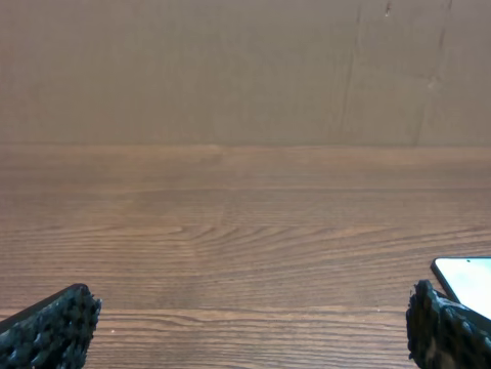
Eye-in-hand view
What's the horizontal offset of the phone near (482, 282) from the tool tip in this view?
My estimate is 221 mm to the right.
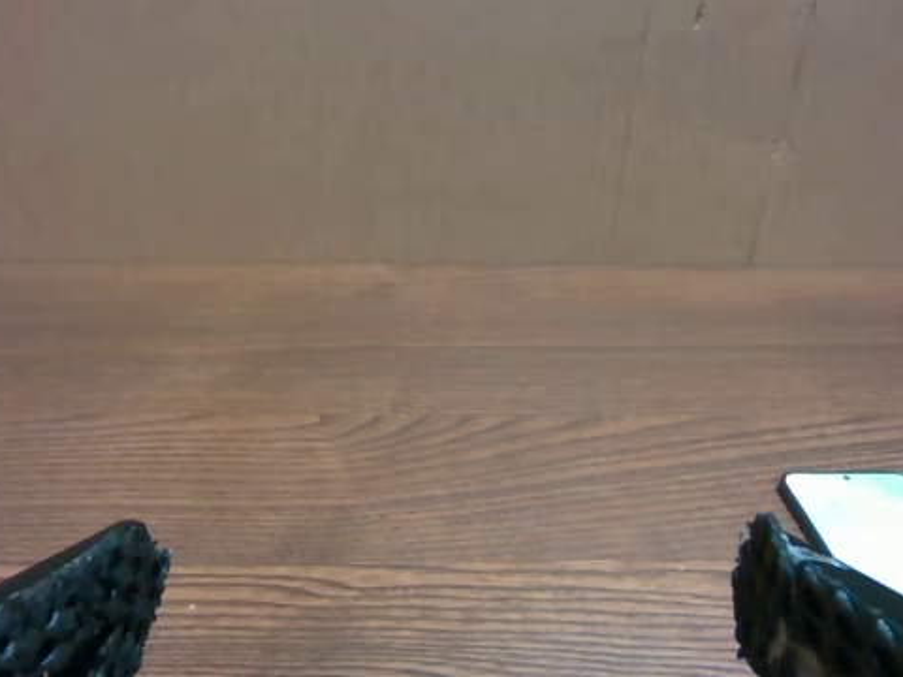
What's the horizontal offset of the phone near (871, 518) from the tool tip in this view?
My estimate is 221 mm to the right.
